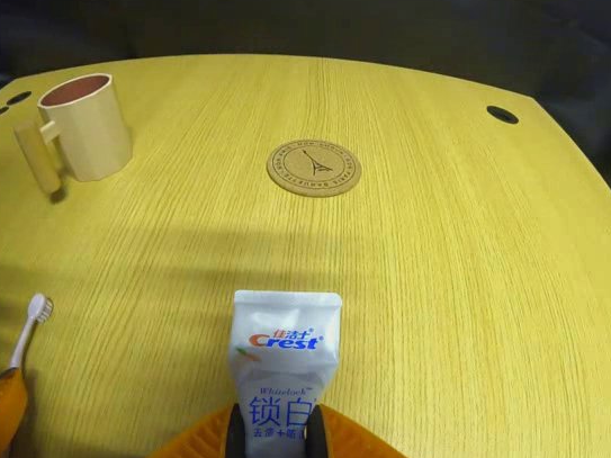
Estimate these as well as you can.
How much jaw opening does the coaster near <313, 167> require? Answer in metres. 0.087 metres
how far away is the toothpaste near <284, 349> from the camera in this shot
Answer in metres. 0.125 metres
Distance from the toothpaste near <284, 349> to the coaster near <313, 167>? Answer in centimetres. 24.3 centimetres
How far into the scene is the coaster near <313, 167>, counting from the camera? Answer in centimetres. 32.7 centimetres
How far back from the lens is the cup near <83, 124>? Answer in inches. 10.9 inches
